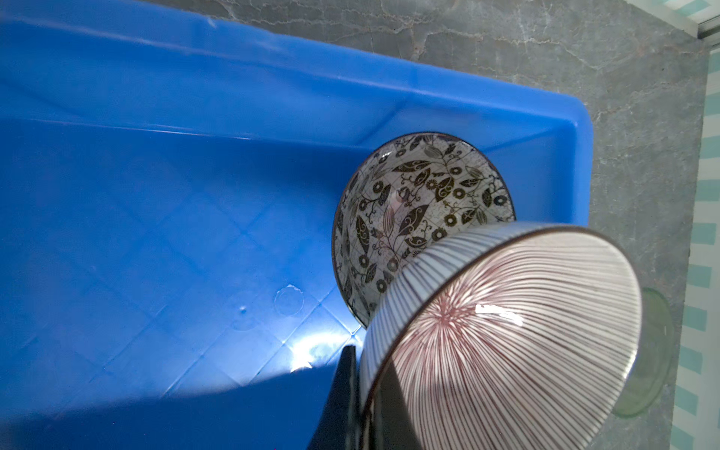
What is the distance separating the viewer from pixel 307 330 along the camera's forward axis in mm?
183

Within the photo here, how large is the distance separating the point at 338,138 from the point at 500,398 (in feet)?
0.517

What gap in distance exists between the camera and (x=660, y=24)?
30.8 cm

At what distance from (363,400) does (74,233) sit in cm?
18.1

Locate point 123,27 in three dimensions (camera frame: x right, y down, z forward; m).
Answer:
(-0.068, -0.050, 0.070)

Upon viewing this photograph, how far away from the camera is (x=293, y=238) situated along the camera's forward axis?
17.6 cm

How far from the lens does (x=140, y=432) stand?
154 millimetres

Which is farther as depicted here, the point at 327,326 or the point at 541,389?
the point at 327,326

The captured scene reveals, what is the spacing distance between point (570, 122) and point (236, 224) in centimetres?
20.0

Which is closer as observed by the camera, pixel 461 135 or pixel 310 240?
pixel 461 135

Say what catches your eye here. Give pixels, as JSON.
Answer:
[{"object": "leafy bowl", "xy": [409, 203]}]

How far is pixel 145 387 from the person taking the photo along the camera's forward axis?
0.154m

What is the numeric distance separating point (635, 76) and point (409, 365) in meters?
0.413

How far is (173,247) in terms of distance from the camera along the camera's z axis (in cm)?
15.4

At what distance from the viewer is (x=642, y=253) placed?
31.8cm

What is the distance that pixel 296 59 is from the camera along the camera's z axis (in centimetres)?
8.5

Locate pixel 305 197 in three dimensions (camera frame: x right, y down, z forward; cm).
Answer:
(-4.2, -1.3, 17.7)

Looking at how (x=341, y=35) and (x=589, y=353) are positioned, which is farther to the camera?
(x=341, y=35)
